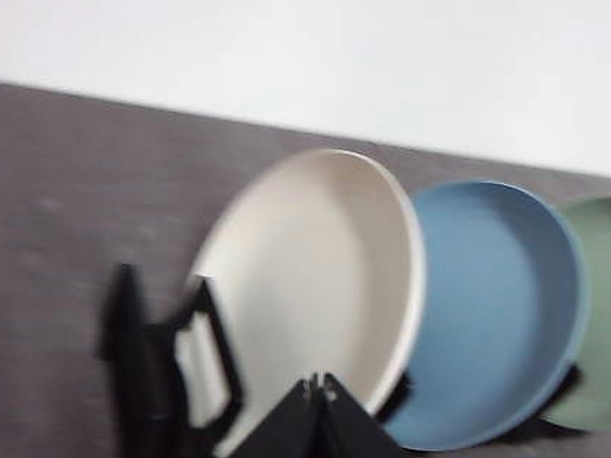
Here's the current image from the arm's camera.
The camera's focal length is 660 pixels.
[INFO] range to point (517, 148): 99.4cm.
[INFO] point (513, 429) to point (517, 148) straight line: 57.2cm.
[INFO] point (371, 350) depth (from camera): 36.7cm.
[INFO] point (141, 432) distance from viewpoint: 35.4cm.
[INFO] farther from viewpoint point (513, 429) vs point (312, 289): Point (513, 429).
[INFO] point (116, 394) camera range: 42.4cm.
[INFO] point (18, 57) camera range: 68.0cm.
